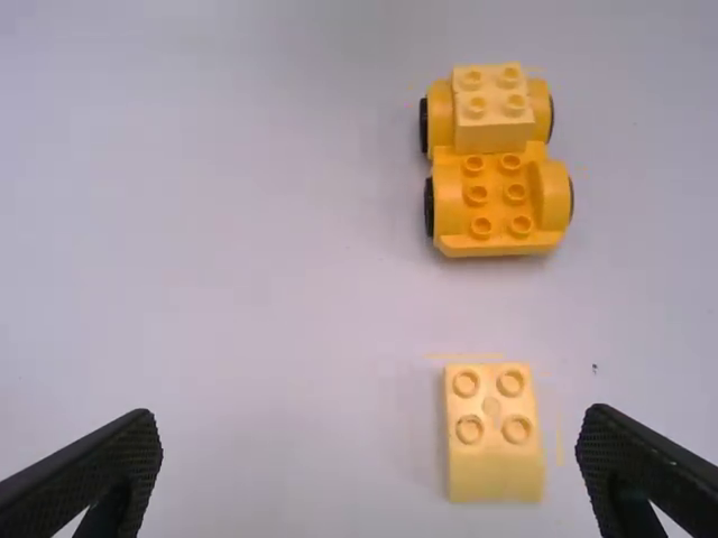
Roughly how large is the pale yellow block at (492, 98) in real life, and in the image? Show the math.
True size ≈ 3.9 cm
Endpoints: (491, 64), (496, 151)
Apparent size = √((496 − 491)² + (151 − 64)²) = 87 px
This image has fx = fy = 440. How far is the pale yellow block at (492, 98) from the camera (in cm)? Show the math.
Depth = focal length × true size ÷ apparent size = 440 × 3.9 ÷ 87 = 19.7 cm
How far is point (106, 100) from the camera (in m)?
0.269
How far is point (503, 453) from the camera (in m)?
0.148
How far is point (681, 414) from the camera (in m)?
0.168
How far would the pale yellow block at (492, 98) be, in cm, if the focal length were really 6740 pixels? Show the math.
Depth = focal length × true size ÷ apparent size = 6740 × 3.9 ÷ 87 = 302.1 cm
